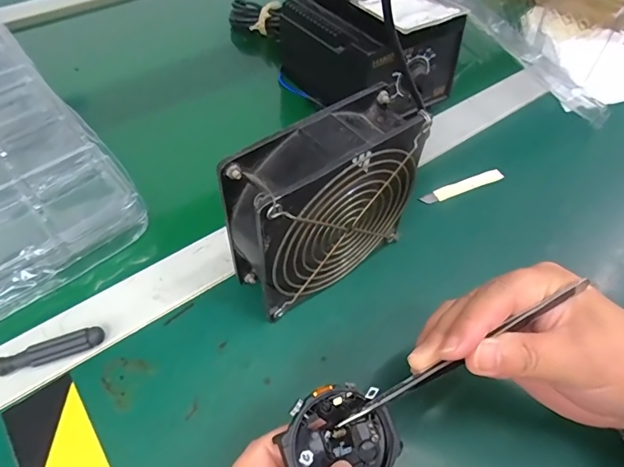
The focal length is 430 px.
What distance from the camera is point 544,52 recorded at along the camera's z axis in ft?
1.314

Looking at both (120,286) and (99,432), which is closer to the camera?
(99,432)

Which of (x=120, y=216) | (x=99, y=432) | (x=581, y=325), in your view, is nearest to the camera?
(x=581, y=325)

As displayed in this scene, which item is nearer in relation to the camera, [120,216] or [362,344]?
[362,344]

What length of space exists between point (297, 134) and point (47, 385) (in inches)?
8.35

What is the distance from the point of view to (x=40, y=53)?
0.604 metres

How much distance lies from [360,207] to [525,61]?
0.983 ft

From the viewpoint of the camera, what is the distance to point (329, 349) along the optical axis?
0.281 m

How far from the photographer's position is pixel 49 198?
33.9 centimetres

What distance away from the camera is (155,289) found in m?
0.301

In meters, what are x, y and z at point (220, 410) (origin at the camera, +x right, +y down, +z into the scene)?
(-0.055, 0.106, 0.258)

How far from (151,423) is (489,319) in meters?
0.196

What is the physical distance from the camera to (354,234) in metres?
0.274

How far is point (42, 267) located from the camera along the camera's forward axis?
0.296 meters

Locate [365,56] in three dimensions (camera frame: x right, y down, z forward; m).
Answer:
(0.044, -0.146, 0.353)

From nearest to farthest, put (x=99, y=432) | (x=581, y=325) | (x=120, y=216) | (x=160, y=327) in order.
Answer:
(x=581, y=325) < (x=99, y=432) < (x=160, y=327) < (x=120, y=216)

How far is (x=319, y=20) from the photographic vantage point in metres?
0.391

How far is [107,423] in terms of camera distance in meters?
0.250

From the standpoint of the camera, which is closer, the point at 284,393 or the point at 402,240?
the point at 284,393

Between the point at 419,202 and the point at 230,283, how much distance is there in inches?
6.70

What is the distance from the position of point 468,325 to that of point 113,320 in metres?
0.224

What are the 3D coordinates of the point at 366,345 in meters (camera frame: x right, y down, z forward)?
(0.037, 0.076, 0.291)

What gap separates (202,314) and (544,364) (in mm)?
205
